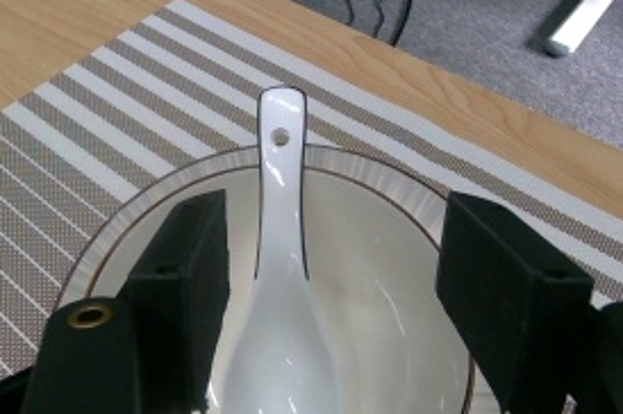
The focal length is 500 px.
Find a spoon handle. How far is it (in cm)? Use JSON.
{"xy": [278, 180], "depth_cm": 17.1}
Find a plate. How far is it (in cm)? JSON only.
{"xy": [380, 226], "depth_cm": 17.2}
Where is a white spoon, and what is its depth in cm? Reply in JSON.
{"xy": [280, 408], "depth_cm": 17.3}
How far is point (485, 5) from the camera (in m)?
1.388
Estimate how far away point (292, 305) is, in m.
0.173
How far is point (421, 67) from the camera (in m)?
0.320
